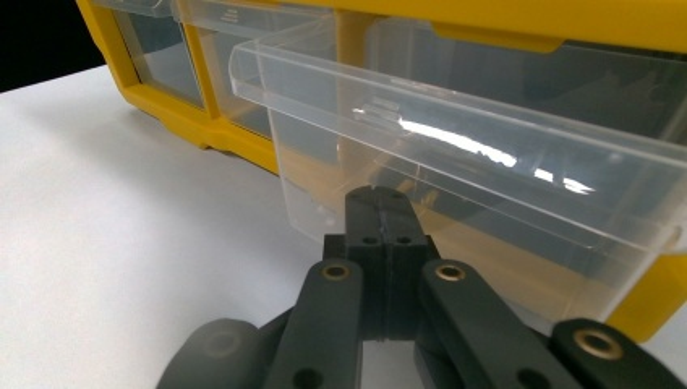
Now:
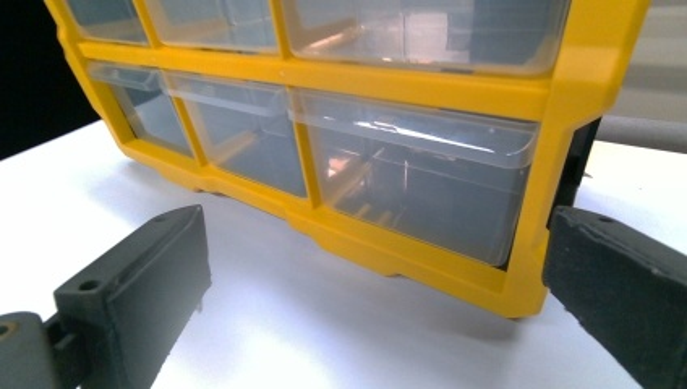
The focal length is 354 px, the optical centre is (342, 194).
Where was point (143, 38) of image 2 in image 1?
out of view
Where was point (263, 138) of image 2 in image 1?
hidden
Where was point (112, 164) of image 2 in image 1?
[111, 110]
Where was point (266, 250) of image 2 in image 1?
[280, 222]
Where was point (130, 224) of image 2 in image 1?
[123, 177]
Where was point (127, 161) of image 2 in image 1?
[128, 108]
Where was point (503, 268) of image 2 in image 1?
[591, 276]
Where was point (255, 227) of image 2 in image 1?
[268, 195]
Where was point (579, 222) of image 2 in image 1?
on the gripper
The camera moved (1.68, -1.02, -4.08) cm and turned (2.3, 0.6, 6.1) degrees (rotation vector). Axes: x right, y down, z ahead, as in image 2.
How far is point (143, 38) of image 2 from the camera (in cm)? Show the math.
In image 1: out of view, so can't triangulate
Estimated depth ≈ 23.8 cm
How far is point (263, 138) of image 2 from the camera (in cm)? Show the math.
In image 1: hidden, so can't triangulate
Estimated depth ≈ 22.9 cm
